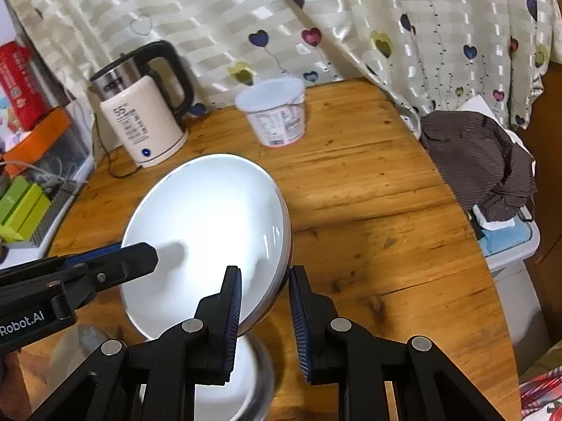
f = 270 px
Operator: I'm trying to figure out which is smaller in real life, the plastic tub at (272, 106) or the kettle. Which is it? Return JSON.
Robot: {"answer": "plastic tub"}
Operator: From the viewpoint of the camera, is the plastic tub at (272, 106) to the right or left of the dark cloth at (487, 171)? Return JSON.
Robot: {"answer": "left"}
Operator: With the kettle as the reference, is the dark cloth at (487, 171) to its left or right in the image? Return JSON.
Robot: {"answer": "right"}
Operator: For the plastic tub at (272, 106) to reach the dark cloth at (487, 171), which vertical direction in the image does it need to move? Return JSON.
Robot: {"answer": "down"}
